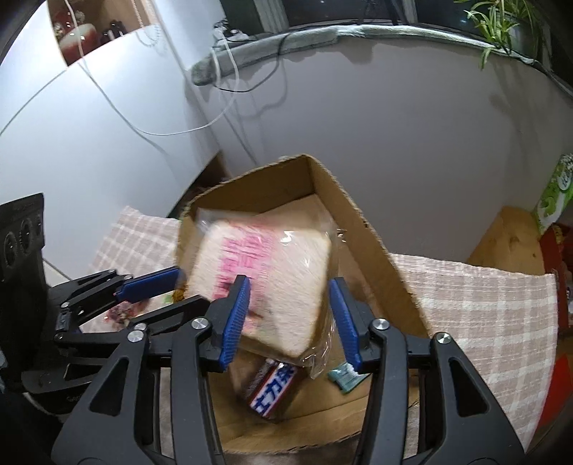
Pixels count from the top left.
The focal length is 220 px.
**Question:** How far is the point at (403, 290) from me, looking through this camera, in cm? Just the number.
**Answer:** 13

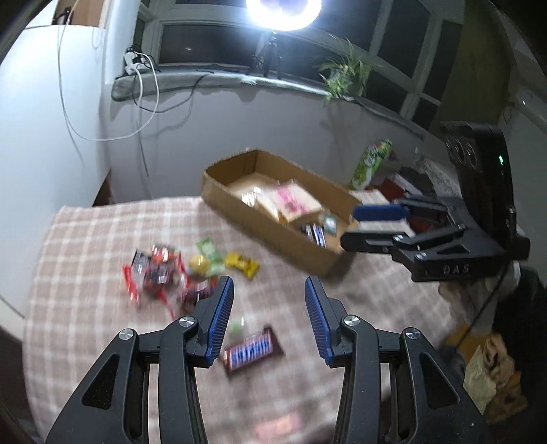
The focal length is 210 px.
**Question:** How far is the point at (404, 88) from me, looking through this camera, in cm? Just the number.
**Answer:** 139

